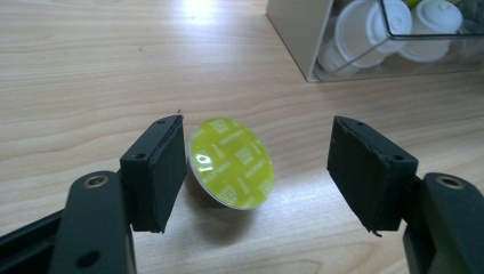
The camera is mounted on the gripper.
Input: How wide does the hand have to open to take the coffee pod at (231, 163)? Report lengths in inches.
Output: 2.1 in
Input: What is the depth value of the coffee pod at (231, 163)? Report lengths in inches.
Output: 5.1 in
